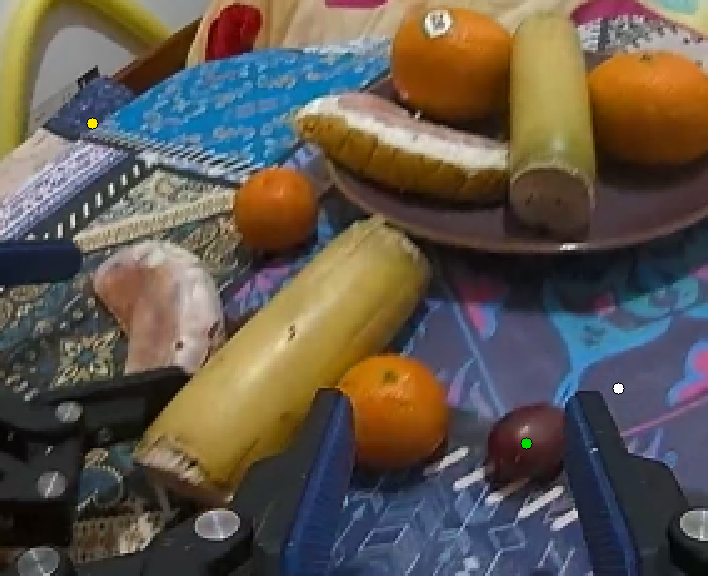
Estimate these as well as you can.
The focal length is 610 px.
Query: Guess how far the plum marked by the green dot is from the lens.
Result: Maybe 157 mm.
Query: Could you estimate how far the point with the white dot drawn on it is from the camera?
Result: It's about 180 mm away.
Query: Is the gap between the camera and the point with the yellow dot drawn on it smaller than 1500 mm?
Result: yes
